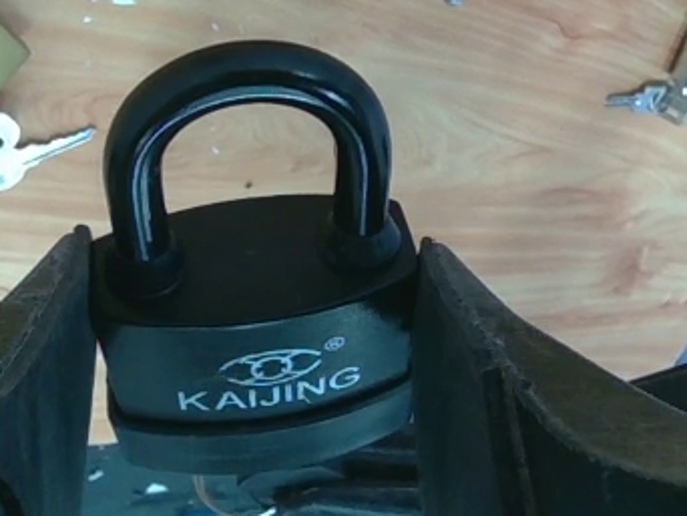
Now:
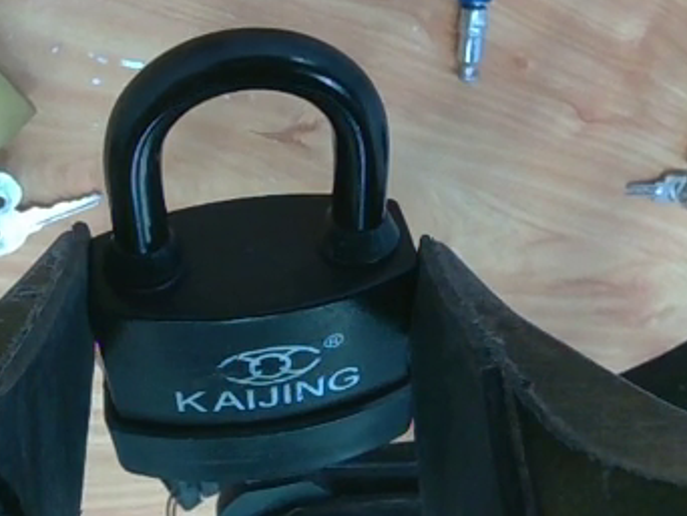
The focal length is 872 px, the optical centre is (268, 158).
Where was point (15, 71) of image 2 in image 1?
[6, 13]
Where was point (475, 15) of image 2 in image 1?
out of view
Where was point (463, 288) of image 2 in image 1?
on the gripper
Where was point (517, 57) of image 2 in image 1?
out of view
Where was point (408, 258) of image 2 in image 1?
on the gripper
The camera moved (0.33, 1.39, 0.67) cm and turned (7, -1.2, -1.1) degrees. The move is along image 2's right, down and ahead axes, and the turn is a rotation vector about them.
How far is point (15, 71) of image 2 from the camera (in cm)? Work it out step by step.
Match in image 1: (6, 13)
Lens distortion: small
With the camera's turn undone = (6, 13) rotated by (-7, 1.2, 1.1) degrees = (31, 117)
Shift in y = 117 - 71 = 46 px
Pixels from centre = 117 - 158 = -41 px
Depth = (focal length * move down - pixels from centre * move ahead) / shift = (872 * 1.39 - (-41) * 0.67) / 46 = (1212.08 - (-27.47)) / 46 = 1239.55 / 46 = 26.9 cm
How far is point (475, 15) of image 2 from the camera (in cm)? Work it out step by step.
Match in image 1: out of view, so can't triangulate
Depth by eye ~ 33.9 cm
